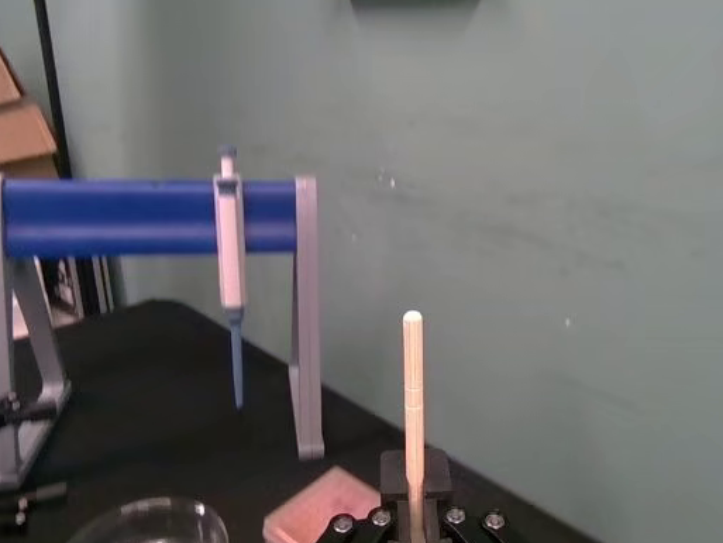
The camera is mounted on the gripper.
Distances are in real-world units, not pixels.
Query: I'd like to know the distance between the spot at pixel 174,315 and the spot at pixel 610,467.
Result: 0.672 m
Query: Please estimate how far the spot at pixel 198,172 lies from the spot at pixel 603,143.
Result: 0.918 m
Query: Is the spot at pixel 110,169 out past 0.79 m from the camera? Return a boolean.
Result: true
